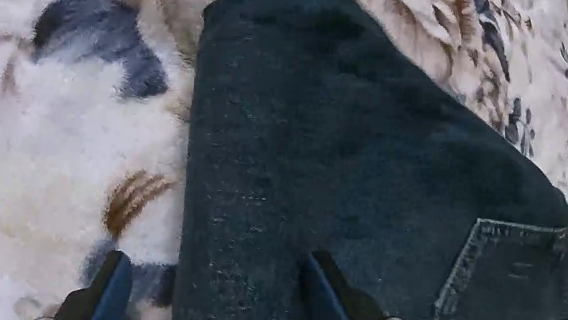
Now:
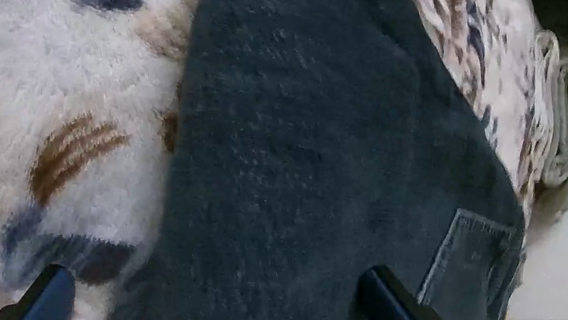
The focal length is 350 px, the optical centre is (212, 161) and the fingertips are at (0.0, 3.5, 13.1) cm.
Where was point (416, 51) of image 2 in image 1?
[389, 77]
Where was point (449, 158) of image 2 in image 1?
[450, 168]
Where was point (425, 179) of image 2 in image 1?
[419, 192]
